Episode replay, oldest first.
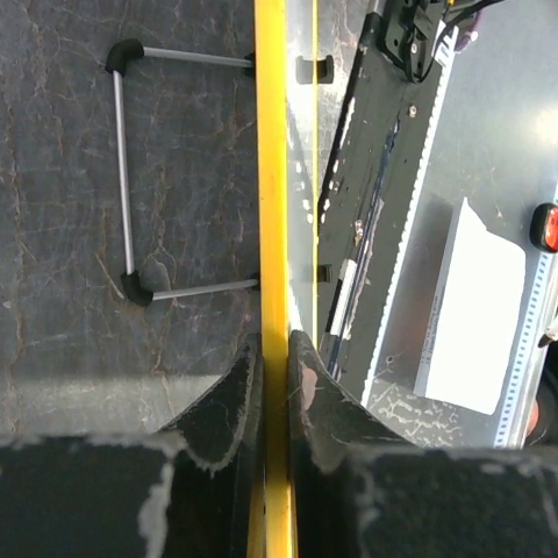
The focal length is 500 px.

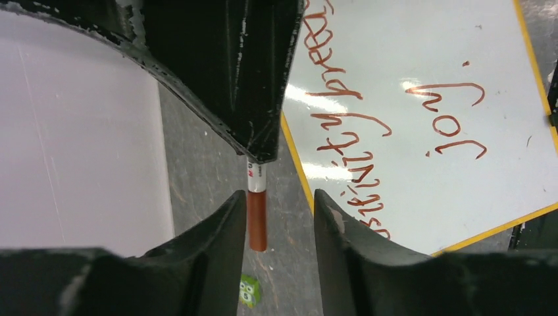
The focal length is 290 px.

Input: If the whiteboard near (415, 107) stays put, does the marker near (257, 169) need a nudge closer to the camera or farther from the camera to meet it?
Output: farther
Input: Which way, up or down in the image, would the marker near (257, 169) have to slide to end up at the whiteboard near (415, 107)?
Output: up
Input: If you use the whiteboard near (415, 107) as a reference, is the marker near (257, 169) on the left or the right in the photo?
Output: left
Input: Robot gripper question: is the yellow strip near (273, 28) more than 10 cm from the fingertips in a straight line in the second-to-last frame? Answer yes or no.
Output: no
